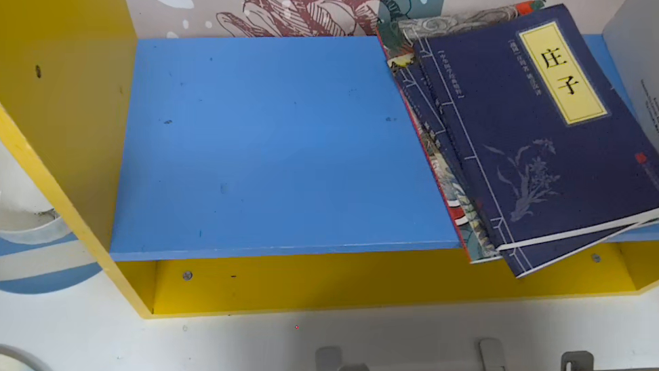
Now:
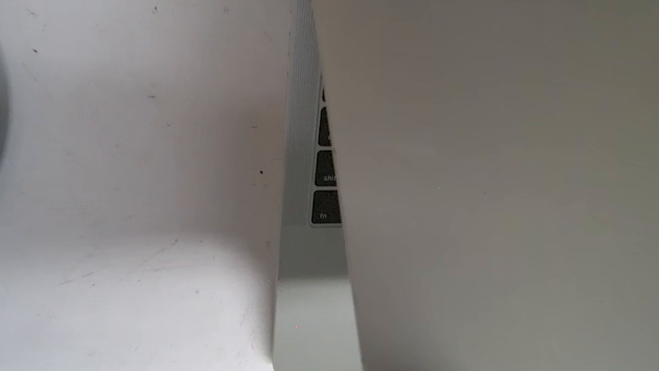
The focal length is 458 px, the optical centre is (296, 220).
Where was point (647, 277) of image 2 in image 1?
out of view
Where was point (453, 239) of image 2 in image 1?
out of view
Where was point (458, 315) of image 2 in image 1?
out of view
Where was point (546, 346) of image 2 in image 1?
out of view
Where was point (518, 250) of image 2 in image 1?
out of view
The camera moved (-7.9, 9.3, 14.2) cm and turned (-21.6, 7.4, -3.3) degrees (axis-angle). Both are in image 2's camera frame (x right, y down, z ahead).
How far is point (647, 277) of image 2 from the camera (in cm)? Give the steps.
Same point in image 1: out of view, so can't triangulate
Depth by eye ≈ 12.8 cm
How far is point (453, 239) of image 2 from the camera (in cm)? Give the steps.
Same point in image 1: out of view, so can't triangulate
Depth by eye ≈ 12.0 cm
